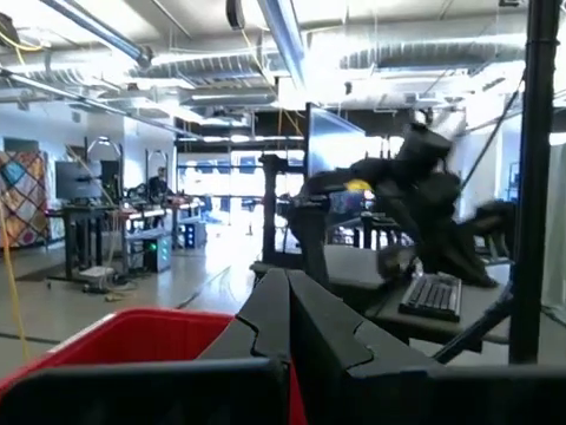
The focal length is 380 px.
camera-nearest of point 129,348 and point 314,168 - Point 129,348.
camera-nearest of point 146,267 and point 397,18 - Point 397,18.
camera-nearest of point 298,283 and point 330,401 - Point 330,401.
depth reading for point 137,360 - 617 millimeters.
